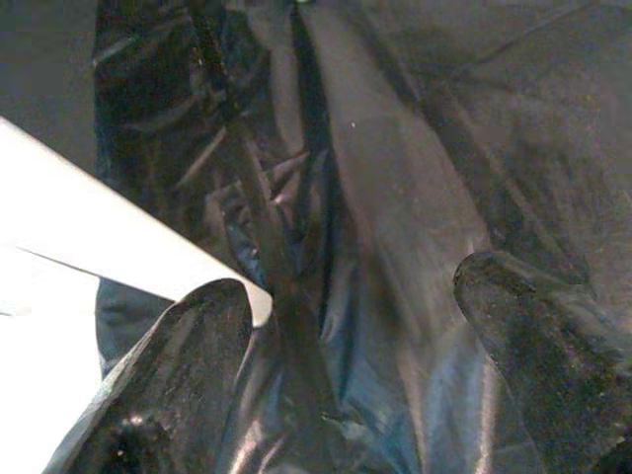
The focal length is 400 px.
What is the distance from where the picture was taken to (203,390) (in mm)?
73

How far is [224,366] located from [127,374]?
2.4cm

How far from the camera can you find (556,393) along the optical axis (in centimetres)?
6.7

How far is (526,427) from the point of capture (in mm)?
76

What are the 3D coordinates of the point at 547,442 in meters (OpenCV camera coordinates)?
(0.040, 0.036, 0.070)

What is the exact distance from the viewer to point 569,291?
0.072m

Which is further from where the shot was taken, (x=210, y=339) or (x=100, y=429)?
(x=210, y=339)

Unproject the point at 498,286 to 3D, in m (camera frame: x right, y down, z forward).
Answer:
(0.037, 0.010, 0.084)

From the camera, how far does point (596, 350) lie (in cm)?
6.1

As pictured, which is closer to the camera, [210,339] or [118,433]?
[118,433]

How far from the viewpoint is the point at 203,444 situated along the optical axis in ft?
0.230

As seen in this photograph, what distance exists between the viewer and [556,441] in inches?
2.66

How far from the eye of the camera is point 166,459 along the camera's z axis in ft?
0.199

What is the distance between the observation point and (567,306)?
6.9 centimetres

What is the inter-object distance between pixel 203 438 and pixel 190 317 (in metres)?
0.021

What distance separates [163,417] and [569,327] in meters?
0.066

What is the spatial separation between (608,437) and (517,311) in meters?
0.025

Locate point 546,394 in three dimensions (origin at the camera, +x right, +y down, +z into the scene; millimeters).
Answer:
(40, 28, 70)

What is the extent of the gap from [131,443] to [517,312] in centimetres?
7.0
